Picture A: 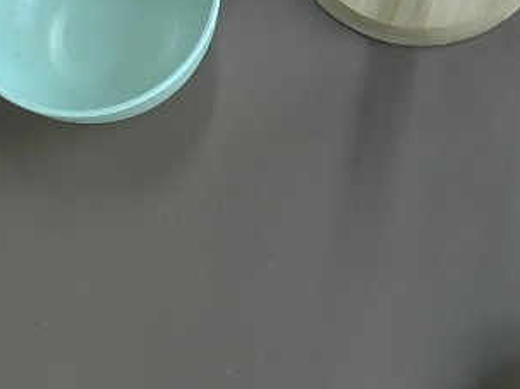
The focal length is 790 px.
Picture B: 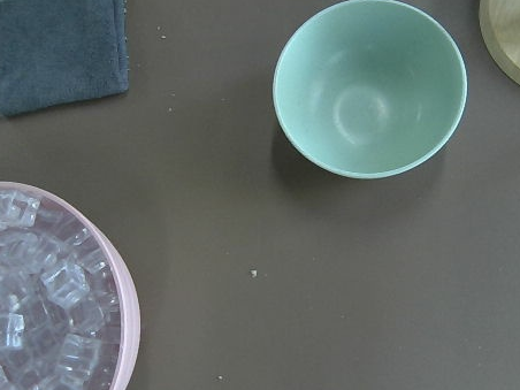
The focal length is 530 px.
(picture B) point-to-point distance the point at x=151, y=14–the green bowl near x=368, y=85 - 8.2 inches
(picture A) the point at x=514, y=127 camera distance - 16.6 inches
